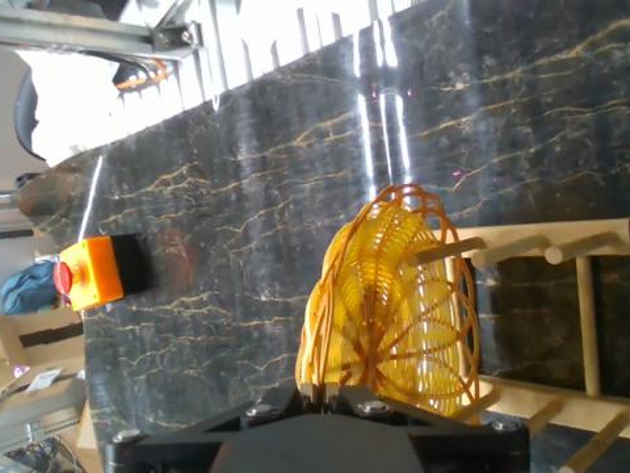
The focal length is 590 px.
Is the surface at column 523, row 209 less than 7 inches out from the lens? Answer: No.
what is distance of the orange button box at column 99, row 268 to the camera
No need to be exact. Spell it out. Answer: Twenty-eight inches.
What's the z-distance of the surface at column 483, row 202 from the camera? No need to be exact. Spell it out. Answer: Seventeen inches.
